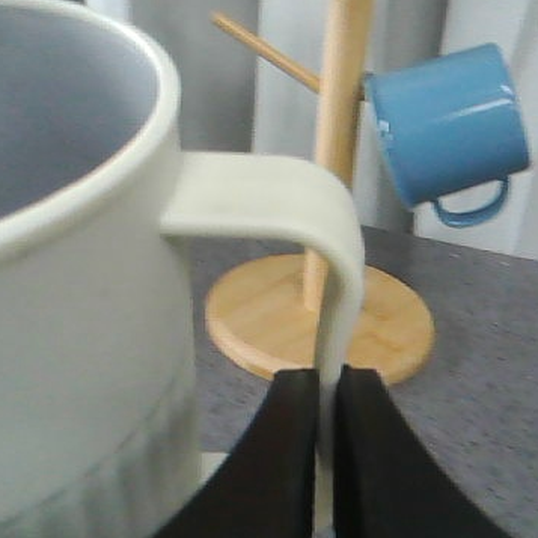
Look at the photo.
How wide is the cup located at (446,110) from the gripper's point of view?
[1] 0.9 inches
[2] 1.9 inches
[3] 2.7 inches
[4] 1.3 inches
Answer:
[3]
